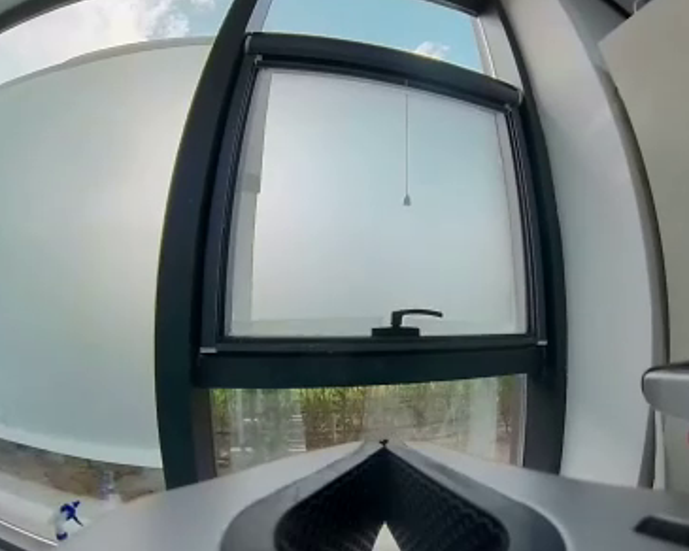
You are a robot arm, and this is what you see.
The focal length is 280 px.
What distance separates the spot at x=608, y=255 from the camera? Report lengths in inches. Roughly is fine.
20
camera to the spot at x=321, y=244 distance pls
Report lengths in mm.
691
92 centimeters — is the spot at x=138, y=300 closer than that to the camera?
yes
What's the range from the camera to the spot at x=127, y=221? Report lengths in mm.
623
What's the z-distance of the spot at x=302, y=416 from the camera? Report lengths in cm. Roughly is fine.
64
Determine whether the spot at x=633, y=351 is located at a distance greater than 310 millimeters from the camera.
yes
